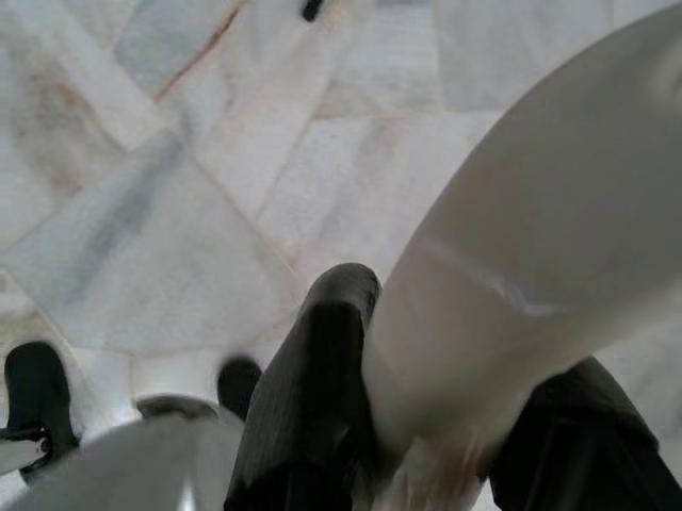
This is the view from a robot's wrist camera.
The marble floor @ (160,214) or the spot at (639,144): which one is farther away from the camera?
the marble floor @ (160,214)

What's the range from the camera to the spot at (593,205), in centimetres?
7.2cm

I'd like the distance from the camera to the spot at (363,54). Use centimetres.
70.7cm

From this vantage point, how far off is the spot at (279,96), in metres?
0.687m

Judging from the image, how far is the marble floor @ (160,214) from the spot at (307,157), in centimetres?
24.3cm

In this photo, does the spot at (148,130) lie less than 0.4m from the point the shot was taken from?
no

